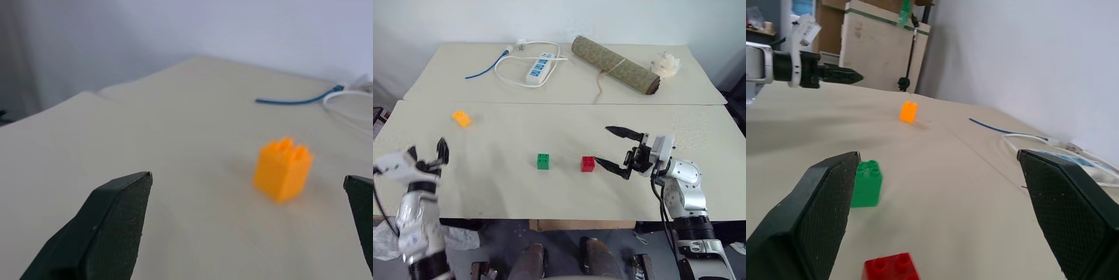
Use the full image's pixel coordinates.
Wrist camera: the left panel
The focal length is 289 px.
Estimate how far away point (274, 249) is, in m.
0.186
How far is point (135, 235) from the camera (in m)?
0.085
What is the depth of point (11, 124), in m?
0.271
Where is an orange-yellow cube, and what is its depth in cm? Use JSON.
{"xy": [283, 169], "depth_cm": 22.5}
